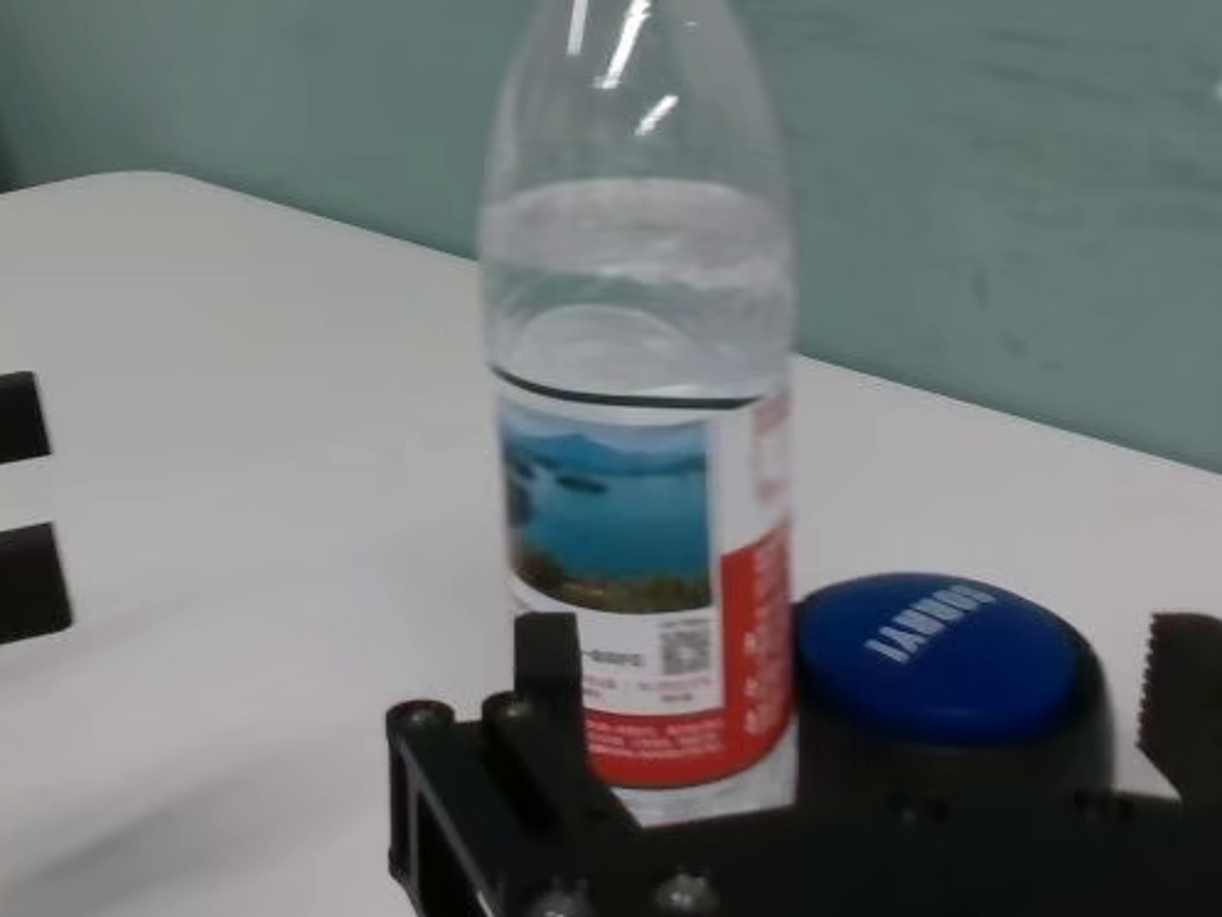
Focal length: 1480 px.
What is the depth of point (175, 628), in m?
0.487
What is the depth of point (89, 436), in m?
0.646
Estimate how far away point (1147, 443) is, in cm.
54.4
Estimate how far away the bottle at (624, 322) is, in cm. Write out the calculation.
True size ≈ 6.2 cm
Opposite edges: (483, 323), (795, 322)
Size in pixels = √((795 - 483)² + (323 - 322)²) = 312 px
Depth = focal length × true size / size in pixels = 1480 × 6.2 / 312 = 29.4 cm
